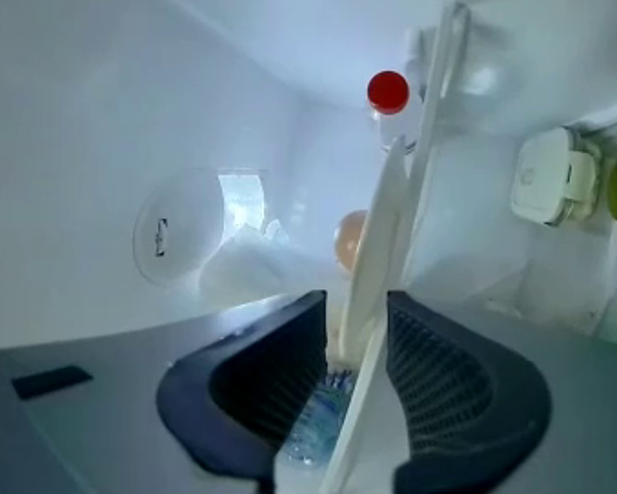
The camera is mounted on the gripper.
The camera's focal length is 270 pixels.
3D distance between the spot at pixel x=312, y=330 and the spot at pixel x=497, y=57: 21.2 cm
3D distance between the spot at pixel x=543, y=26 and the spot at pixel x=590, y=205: 20.1 cm
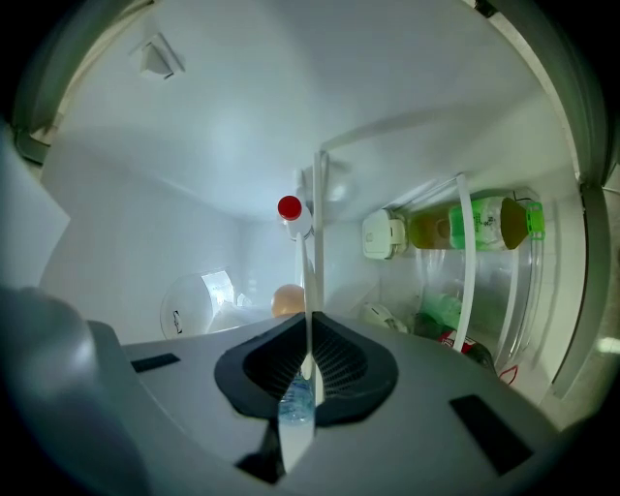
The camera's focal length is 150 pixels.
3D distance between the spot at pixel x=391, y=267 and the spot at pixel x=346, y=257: 14.6 cm
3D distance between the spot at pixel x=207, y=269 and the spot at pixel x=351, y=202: 31.8 cm
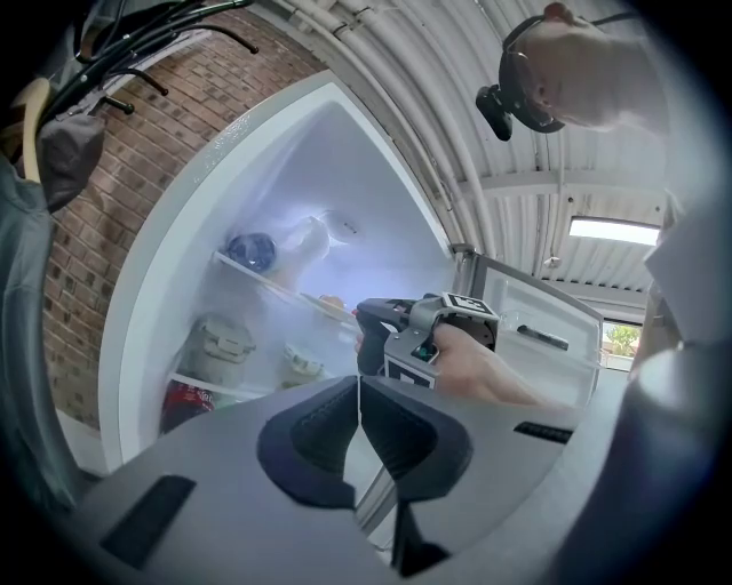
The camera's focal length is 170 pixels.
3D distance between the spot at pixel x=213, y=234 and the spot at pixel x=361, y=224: 28.9 cm
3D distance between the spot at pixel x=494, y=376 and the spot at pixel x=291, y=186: 45.9 cm
